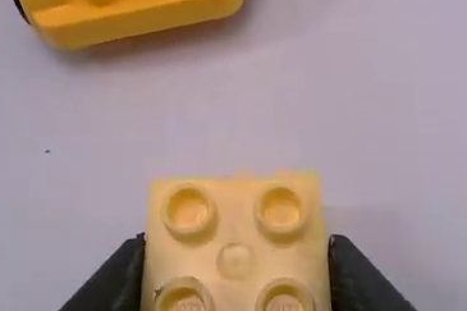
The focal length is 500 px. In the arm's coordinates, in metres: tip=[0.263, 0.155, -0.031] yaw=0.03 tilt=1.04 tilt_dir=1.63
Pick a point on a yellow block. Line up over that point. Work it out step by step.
Yellow block: pixel (234, 260)
Going straight down, the gripper lands at: (239, 265)
Offset right in the image ≈ -0.001 m
Offset up in the image ≈ -0.001 m
Image right, in the arm's axes = (cos(yaw), sin(yaw)) = (cos(0.03), sin(0.03)) = (1.000, 0.030)
Image up, in the arm's axes = (-sin(yaw), cos(yaw)) = (-0.030, 1.000)
Move = offset right × image right + offset up × image up = -0.001 × (1.000, 0.030) + (-0.001) × (-0.030, 1.000) = (-0.001, -0.001) m
New position = tip + move = (0.263, 0.155) + (-0.001, -0.001) = (0.262, 0.154) m
Length of the move = √((-0.001)² + (-0.001)²) = 0.001 m
Lined up before moving (within 0.02 m)? 0.001 < 0.02, so yes
